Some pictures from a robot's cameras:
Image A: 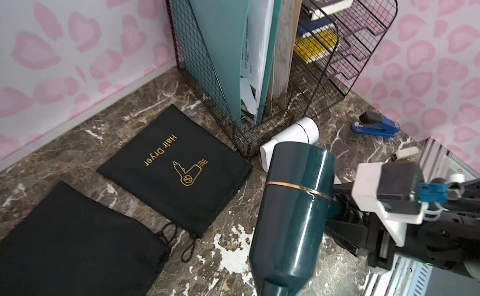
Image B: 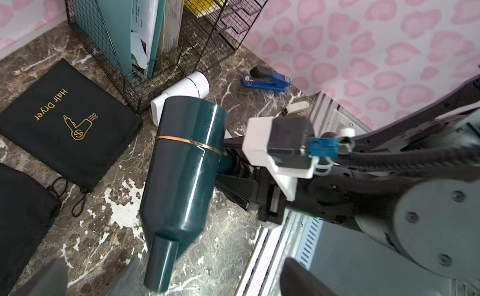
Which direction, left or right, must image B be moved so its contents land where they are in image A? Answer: Right.
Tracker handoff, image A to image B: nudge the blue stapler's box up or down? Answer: Up.
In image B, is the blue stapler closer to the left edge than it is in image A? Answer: Yes.
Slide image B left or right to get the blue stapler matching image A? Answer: Right.
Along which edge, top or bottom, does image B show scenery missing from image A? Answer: Bottom.
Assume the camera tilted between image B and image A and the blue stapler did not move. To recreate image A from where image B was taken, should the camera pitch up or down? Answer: Up.
